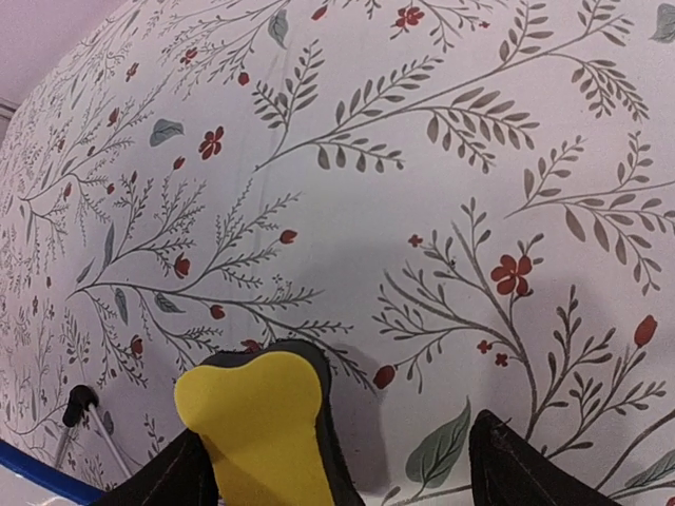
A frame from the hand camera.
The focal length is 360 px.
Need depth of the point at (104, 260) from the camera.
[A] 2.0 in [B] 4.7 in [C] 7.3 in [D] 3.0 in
[C]
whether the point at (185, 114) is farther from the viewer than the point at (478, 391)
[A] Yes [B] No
[A]
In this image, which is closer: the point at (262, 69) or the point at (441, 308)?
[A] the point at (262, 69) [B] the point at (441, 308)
[B]
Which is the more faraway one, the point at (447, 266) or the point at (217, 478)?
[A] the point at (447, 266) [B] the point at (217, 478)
[A]
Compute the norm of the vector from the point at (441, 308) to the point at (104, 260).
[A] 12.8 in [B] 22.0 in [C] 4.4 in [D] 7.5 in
[D]
